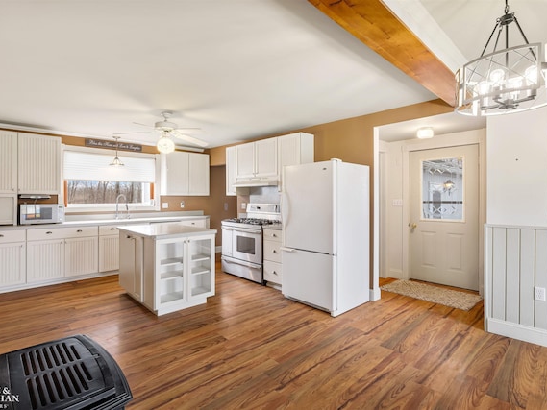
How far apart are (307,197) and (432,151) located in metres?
2.30

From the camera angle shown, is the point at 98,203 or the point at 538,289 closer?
the point at 538,289

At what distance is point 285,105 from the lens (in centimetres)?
348

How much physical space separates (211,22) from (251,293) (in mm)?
3178

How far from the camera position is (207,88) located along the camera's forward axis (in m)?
2.95

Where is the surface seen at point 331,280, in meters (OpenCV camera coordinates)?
(0.62, 0.82, 3.29)

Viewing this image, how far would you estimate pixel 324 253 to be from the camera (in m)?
3.37

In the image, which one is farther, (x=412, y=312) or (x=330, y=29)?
(x=412, y=312)

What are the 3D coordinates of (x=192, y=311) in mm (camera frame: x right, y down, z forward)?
(-907, 1196, 3364)

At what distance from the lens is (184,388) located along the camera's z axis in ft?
6.73

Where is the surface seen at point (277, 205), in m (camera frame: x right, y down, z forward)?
(0.06, 0.02, 5.08)

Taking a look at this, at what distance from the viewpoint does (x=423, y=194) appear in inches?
184

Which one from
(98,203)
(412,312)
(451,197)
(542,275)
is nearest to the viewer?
(542,275)

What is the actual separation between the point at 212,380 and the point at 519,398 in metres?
2.03

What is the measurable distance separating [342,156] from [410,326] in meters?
2.20

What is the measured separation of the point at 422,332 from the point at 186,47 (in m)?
3.21

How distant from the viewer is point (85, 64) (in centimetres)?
240

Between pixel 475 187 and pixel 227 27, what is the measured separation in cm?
387

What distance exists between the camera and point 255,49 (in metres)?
2.18

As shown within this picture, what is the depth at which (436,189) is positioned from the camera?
4.53 metres

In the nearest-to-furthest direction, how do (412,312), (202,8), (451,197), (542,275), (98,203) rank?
(202,8), (542,275), (412,312), (451,197), (98,203)

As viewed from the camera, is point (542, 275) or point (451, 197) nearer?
point (542, 275)

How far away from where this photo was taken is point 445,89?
2636 millimetres
